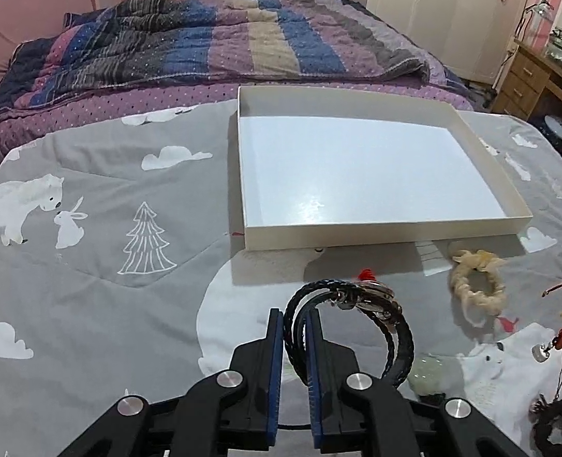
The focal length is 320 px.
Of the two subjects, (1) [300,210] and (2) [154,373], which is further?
(1) [300,210]

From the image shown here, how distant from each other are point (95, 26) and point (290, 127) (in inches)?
60.62

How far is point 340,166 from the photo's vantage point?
35.0 centimetres

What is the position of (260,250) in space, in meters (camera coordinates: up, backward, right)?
(-0.019, -0.273, -0.017)

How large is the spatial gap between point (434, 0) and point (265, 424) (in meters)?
2.804

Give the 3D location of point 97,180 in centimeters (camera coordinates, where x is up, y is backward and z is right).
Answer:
(5.5, -31.3, -20.5)

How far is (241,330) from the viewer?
0.228m

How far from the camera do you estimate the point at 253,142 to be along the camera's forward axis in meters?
0.366

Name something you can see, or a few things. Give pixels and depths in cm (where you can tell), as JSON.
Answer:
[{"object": "grey animal-print quilt", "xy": [97, 283], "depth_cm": 23.9}, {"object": "wooden desk", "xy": [546, 76]}, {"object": "empty white shallow box", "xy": [375, 234], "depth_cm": 26.9}, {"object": "black braided bracelet", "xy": [397, 340]}]

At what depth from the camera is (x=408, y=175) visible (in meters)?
0.353

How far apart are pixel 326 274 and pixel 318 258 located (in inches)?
0.67

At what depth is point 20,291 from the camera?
22.2 cm

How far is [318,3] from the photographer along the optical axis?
1742 mm

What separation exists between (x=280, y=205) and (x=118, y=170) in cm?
19.0

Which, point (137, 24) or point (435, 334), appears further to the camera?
point (137, 24)

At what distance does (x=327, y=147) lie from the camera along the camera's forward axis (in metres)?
0.370

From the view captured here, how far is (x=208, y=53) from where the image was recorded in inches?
41.36

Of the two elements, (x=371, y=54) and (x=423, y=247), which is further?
(x=371, y=54)
